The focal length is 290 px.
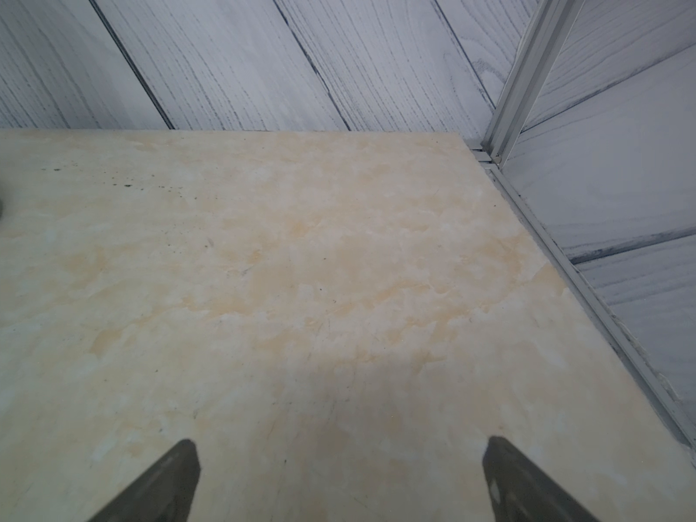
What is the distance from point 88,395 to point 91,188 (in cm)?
19.1

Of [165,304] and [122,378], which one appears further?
[165,304]

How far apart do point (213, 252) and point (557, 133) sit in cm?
37.8

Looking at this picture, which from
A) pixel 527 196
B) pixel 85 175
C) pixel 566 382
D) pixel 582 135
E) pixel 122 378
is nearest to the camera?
pixel 122 378

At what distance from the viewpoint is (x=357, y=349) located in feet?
0.614

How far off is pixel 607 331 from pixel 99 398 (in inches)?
13.66

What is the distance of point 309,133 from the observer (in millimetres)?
355

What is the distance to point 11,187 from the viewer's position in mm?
259

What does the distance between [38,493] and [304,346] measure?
0.457 feet

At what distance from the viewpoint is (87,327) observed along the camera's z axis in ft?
0.596

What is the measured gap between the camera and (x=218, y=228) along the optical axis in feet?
0.803

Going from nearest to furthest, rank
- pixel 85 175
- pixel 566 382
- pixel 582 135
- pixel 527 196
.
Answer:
1. pixel 566 382
2. pixel 85 175
3. pixel 582 135
4. pixel 527 196

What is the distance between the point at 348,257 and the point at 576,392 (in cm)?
17.3

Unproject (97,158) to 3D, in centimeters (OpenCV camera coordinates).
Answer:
(-25.0, -9.4, 29.3)

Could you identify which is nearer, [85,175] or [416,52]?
[85,175]

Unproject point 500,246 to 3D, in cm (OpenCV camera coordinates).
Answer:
(13.5, -1.1, 26.2)

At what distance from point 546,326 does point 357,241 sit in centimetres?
15.3

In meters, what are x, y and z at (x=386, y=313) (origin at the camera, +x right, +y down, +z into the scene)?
(0.027, 0.036, 0.206)

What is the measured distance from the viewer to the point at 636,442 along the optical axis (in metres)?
0.168

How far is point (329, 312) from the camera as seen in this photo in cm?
20.3

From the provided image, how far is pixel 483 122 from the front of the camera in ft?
1.270

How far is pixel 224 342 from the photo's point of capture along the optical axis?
18.3 cm

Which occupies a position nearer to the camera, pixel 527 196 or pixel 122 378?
pixel 122 378
